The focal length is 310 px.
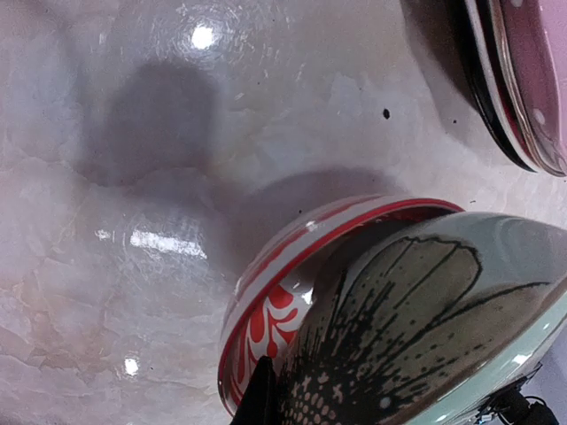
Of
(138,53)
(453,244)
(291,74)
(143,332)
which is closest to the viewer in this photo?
(453,244)

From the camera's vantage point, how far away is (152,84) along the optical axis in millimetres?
100

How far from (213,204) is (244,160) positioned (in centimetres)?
2.2

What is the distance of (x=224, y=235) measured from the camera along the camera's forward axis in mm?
134

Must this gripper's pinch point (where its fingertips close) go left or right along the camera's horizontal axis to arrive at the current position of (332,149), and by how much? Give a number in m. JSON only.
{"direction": "right", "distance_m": 0.020}

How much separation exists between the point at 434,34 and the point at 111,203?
0.165 metres

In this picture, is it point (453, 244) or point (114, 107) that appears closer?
point (453, 244)

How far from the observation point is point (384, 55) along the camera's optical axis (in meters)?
0.121

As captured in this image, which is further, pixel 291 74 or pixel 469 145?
pixel 469 145

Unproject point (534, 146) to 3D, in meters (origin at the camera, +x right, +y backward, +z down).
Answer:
(0.111, -0.106, -0.030)

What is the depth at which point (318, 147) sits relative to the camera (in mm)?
130

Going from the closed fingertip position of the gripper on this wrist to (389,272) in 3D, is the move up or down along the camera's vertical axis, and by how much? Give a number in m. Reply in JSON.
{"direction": "up", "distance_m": 0.038}

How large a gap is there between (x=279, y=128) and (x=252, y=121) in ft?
0.038

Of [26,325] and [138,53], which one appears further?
[26,325]

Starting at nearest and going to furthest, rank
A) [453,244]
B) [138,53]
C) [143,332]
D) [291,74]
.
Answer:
[453,244], [138,53], [291,74], [143,332]

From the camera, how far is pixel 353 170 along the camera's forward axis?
5.52 inches

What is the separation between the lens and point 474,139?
156 millimetres

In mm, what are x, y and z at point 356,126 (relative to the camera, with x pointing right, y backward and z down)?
(32, -131, -38)

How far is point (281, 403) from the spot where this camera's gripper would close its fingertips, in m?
0.026

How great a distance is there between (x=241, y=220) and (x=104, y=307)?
8.0cm

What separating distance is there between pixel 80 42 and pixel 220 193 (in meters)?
0.083

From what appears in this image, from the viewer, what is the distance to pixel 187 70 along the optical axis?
102mm

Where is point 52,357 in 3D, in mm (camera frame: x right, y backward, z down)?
(-133, -131, 83)

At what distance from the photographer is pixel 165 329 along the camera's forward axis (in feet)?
0.476

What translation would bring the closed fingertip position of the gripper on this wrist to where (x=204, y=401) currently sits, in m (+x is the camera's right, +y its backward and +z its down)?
(-0.055, -0.084, 0.075)

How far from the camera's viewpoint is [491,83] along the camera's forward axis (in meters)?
0.098

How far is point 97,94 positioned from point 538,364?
0.939 metres
